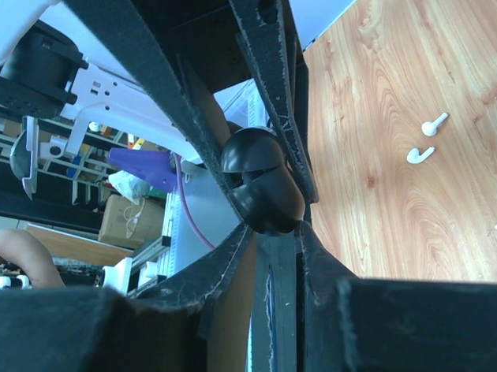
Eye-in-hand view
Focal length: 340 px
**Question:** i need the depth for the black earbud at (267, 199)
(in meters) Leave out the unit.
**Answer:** 0.121

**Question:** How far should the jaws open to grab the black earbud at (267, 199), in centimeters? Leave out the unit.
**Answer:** 2.4

